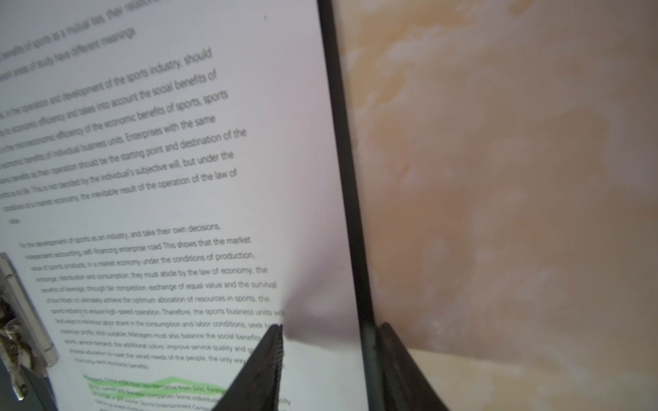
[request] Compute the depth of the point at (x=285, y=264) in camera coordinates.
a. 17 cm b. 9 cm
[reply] b. 9 cm
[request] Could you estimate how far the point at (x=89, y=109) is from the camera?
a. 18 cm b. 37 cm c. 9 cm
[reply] c. 9 cm
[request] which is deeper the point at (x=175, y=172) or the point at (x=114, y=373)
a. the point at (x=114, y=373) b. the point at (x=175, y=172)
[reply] a. the point at (x=114, y=373)
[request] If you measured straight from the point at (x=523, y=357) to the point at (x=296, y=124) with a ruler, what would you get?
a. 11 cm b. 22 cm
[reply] a. 11 cm
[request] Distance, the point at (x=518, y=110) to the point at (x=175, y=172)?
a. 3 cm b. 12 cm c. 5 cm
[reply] b. 12 cm
